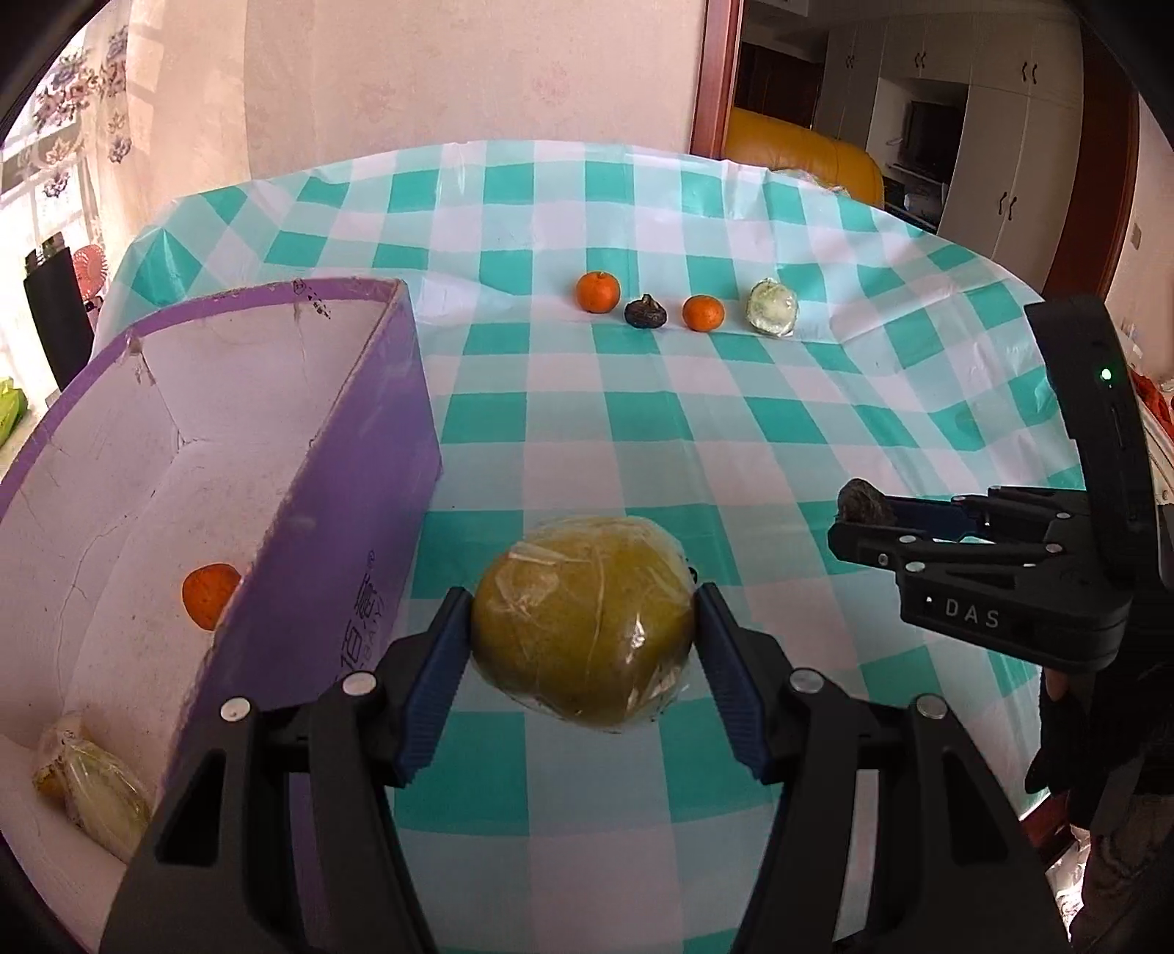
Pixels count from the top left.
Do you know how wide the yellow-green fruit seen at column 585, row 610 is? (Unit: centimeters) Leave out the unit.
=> 5.5
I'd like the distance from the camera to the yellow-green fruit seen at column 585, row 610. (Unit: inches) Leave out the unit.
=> 4.0
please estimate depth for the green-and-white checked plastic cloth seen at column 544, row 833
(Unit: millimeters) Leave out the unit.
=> 139
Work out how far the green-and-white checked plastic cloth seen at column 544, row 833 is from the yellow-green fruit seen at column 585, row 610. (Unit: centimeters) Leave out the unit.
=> 11.7
